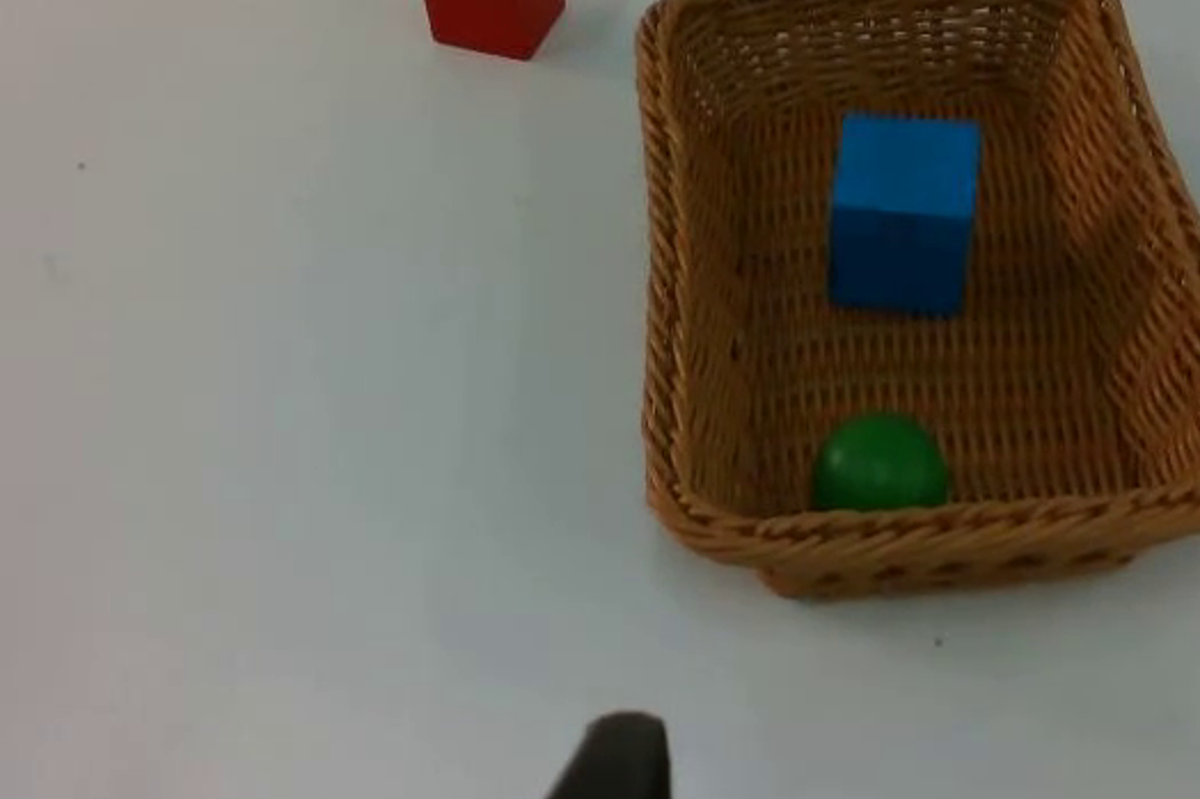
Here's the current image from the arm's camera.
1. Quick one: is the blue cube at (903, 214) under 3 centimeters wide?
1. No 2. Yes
1
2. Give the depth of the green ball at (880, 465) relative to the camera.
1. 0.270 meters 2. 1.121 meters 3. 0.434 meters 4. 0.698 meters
3
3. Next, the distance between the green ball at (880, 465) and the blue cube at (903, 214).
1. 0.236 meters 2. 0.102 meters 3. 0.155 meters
2
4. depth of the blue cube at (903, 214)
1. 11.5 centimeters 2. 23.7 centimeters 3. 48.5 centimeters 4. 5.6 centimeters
3
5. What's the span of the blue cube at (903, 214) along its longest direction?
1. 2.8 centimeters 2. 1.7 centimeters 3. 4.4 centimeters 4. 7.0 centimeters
4
